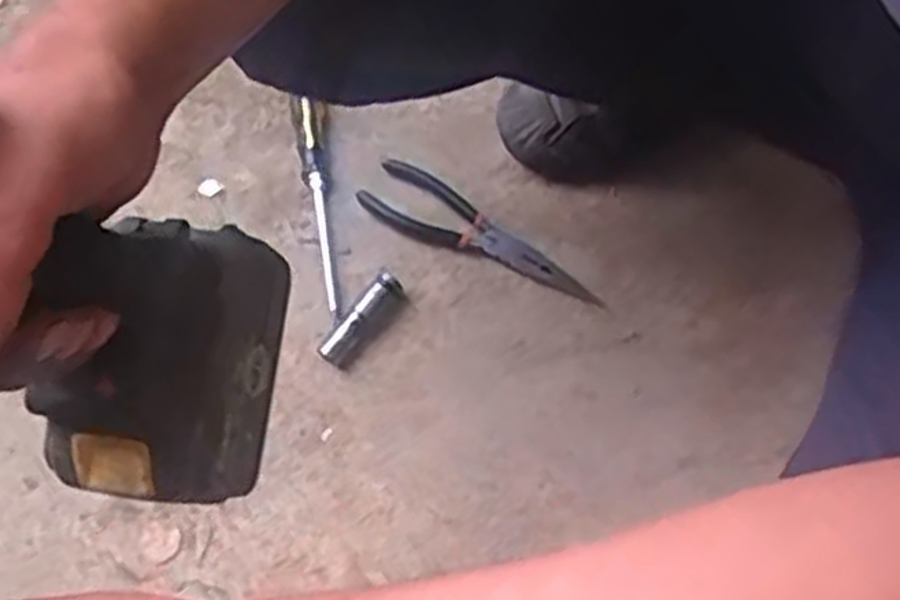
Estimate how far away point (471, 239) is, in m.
0.751
